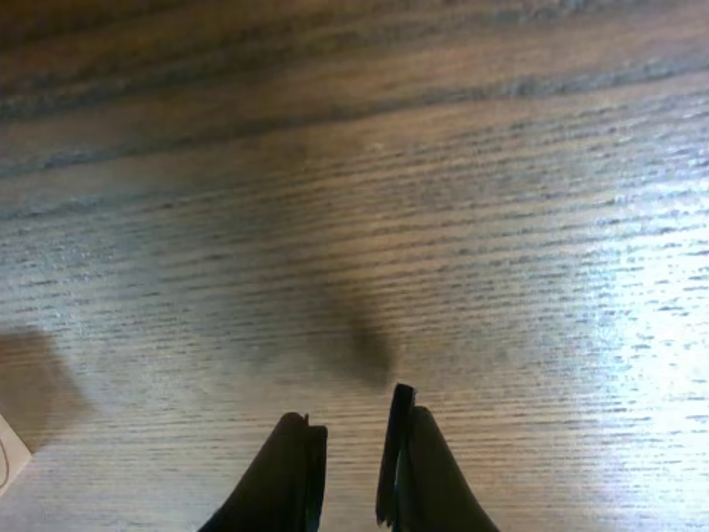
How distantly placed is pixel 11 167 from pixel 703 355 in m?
0.14

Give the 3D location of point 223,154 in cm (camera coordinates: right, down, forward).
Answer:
(-2.3, -2.0, 8.3)

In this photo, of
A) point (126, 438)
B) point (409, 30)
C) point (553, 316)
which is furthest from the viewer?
point (126, 438)

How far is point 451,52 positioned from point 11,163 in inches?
3.29

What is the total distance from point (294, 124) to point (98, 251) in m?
0.05

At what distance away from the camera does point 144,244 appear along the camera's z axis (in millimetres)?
95

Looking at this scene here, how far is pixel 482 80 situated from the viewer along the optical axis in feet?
0.24

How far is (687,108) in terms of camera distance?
0.239 feet

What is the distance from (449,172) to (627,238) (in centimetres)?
3.2

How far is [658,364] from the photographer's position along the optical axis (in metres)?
0.10

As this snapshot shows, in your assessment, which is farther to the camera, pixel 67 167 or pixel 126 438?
pixel 126 438

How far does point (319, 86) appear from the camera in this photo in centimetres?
7.6

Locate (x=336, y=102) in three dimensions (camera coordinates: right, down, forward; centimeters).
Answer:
(-0.3, -2.6, 7.7)

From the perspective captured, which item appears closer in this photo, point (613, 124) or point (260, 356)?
point (613, 124)

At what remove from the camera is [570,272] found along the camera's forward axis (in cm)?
8.9

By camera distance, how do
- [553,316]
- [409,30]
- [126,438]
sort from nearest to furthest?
[409,30], [553,316], [126,438]

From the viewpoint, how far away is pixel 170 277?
0.10 meters

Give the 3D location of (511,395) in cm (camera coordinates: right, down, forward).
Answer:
(3.4, 2.8, 10.5)

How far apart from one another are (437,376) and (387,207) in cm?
4.1

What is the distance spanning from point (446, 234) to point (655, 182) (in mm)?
33

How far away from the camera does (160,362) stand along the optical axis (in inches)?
4.41

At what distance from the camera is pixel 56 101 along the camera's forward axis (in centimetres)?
8.1

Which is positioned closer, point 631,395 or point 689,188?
point 689,188
